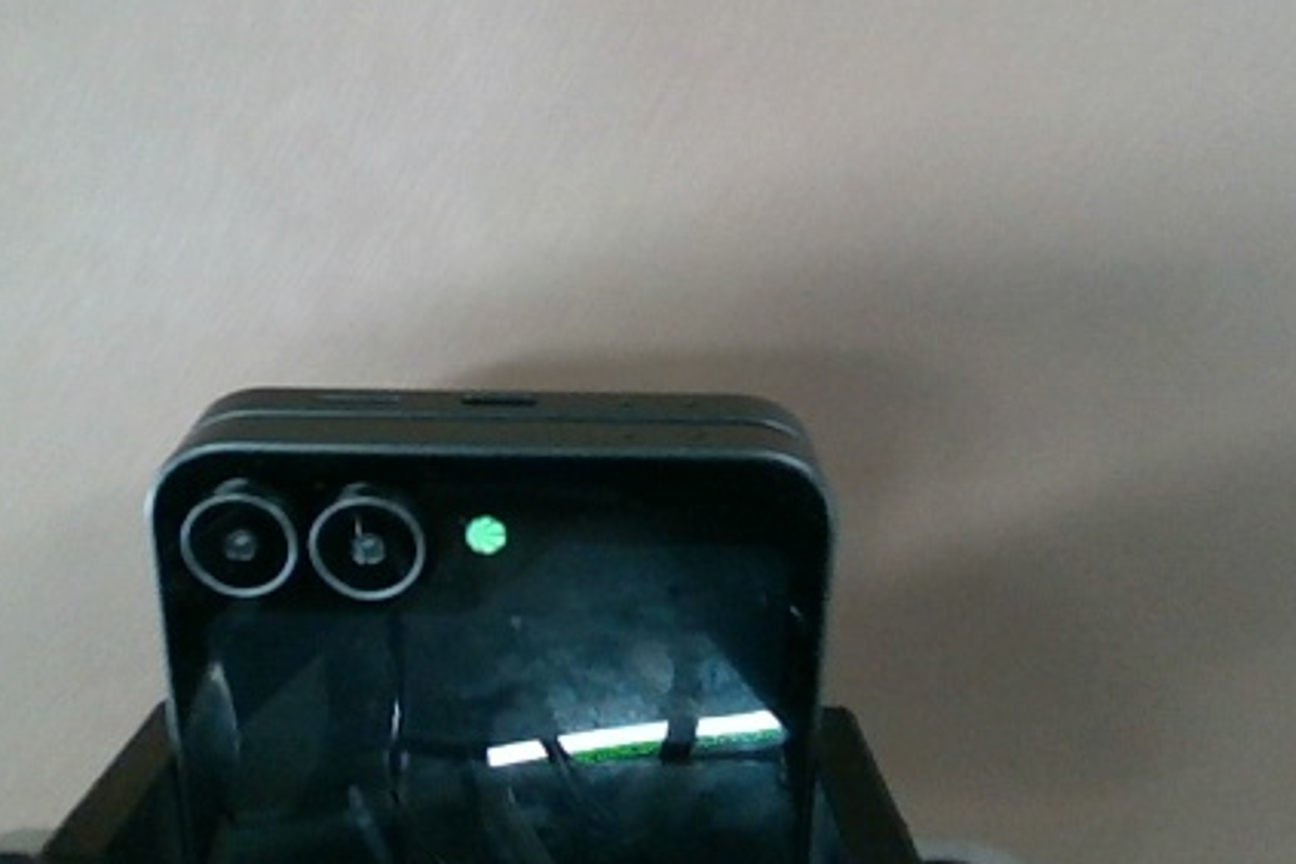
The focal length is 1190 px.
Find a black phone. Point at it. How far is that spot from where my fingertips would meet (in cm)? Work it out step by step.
Where the fingertips would meet: pixel (505, 750), depth ≈ 16.4 cm
Black phone: pixel (497, 638), depth ≈ 12.8 cm
Ahead = object depth − fingertip depth = 12.8 − 16.4 = -3.6 cm
Right of the fingertips ≈ 0.2 cm
Down from the fingertips ≈ -2.6 cm
Total distance = √(ahead² + right² + down²) = √((-3.6)² + 0.2² + (-2.6)²) = 4.4 cm
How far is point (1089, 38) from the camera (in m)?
0.188
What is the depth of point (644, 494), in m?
0.124
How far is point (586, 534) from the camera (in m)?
0.125
